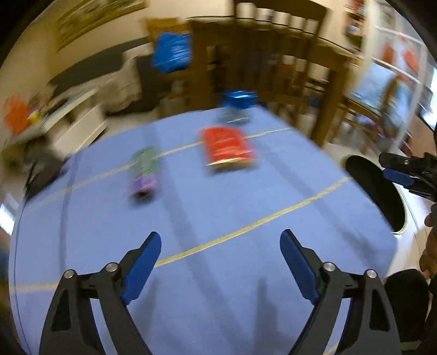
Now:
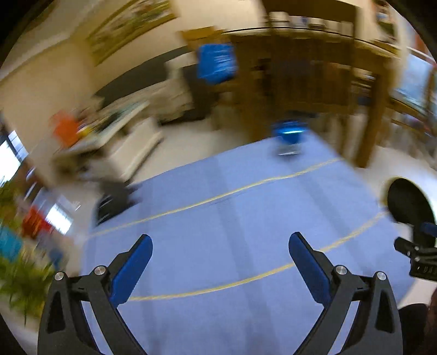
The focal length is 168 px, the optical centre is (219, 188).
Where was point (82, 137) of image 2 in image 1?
[30, 124]
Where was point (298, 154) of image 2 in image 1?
[247, 122]
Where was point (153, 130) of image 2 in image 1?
[99, 120]
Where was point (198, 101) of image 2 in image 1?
[146, 92]
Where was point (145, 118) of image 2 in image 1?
[92, 107]
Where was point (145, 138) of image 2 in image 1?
[90, 127]
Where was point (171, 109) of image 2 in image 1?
[119, 99]
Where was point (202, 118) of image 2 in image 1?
[148, 110]
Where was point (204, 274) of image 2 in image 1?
[128, 250]
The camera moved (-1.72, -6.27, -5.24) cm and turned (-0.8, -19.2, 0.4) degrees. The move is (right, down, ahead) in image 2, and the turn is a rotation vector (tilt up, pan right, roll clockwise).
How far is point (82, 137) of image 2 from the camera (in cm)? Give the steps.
In image 1: (30, 124)
Lens distortion: too large to triangulate
Depth ≈ 113.8 cm
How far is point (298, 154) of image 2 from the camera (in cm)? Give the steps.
In image 1: (247, 122)
Lens distortion: too large to triangulate
Depth ≈ 32.8 cm
